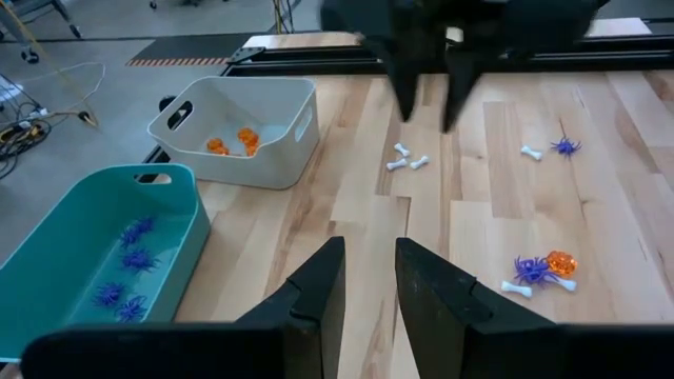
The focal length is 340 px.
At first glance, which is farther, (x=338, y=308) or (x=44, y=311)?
(x=44, y=311)

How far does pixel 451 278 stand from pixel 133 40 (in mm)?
4083

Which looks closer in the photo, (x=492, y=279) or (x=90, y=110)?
(x=492, y=279)

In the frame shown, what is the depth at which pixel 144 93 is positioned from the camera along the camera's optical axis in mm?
2519

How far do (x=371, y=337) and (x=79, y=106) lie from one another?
3061 millimetres

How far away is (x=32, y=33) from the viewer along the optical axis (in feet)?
11.94

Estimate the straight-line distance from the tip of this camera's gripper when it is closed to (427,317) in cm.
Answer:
3.4

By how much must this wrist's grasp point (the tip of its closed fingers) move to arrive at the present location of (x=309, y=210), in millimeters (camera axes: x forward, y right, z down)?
(295, -47, 2)

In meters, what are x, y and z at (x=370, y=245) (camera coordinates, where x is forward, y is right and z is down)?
(0.359, 0.032, 0.056)

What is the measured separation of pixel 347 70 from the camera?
602 mm

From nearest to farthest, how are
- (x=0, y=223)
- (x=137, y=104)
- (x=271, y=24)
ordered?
(x=0, y=223), (x=137, y=104), (x=271, y=24)

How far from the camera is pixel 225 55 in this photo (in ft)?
9.04

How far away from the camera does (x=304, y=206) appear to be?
40.9cm

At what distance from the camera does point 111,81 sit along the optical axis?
8.977 feet

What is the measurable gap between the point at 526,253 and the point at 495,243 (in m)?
0.03

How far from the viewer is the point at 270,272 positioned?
13.98 inches

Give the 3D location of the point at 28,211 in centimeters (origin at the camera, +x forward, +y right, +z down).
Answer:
(179.8, -165.8, 9.9)

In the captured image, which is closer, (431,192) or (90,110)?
(431,192)

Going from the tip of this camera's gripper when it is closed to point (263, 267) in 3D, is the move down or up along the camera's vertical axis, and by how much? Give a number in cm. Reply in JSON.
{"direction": "down", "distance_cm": 6.0}

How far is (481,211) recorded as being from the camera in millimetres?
368

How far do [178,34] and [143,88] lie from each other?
0.97m

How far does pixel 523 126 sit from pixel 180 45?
10.826 ft

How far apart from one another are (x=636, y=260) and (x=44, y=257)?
0.56m

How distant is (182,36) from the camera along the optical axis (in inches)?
124.59

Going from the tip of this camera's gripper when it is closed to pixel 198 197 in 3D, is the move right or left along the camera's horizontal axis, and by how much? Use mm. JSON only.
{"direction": "left", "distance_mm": 160}

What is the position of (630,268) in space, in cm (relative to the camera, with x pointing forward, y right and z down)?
(30.3, 26.0, 6.9)

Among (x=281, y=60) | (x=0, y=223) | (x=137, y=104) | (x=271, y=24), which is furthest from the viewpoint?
(x=271, y=24)
